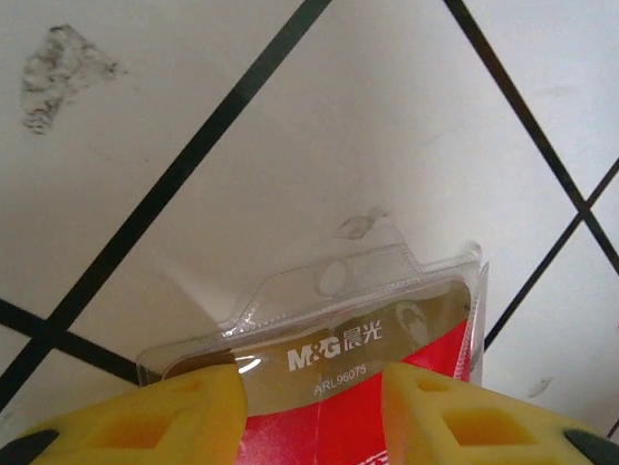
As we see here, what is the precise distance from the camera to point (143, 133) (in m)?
0.073

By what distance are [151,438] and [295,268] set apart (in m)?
0.041

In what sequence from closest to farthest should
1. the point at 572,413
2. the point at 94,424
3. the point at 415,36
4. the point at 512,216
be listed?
the point at 94,424
the point at 415,36
the point at 512,216
the point at 572,413

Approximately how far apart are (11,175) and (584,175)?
139mm

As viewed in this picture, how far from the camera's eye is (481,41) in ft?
0.321

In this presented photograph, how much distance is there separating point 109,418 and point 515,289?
0.359ft

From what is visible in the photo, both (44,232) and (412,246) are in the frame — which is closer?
(44,232)

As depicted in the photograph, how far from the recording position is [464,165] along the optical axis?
10.6 cm

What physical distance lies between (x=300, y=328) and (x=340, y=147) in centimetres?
3.9

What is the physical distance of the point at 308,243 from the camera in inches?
3.69

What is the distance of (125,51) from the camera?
0.069 metres

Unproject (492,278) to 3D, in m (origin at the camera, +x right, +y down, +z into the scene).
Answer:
(0.050, 0.013, 0.122)

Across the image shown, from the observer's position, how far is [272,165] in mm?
85

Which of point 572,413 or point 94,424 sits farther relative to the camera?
point 572,413

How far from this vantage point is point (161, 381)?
3.14 inches

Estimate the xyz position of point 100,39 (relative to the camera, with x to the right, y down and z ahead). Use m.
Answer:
(-0.032, -0.030, 0.067)

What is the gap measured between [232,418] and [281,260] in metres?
0.033

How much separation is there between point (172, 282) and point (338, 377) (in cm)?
4.2

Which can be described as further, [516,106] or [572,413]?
[572,413]

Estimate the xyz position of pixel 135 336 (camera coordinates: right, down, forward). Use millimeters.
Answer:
(-33, 20, 83)

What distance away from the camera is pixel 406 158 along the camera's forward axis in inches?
3.87

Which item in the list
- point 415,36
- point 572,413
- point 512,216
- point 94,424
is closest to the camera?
point 94,424

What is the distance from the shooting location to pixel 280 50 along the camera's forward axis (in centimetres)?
7.9
